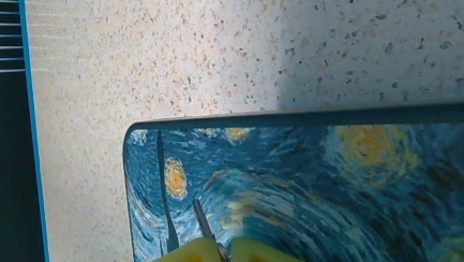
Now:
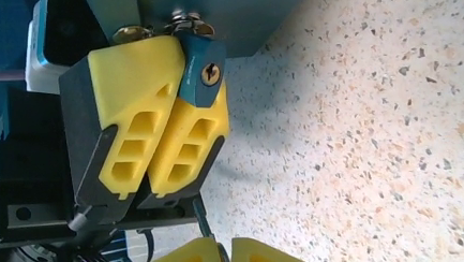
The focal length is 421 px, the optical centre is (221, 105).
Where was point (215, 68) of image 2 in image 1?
moved
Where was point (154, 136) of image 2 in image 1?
out of view
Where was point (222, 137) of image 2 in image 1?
out of view
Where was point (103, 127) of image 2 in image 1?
out of view
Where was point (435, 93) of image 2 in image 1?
out of view
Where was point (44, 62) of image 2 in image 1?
out of view
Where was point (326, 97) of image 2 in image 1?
out of view
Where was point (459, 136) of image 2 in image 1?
out of view
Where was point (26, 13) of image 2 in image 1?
out of view
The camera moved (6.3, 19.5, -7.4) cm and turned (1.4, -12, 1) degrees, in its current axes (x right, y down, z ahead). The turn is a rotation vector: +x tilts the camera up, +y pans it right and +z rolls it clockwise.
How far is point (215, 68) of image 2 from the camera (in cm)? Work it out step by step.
Match in image 1: it moved, so can't triangulate
Estimated depth ≈ 15.1 cm
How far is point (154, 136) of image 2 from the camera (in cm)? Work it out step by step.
Match in image 1: out of view, so can't triangulate
Estimated depth ≈ 16.0 cm
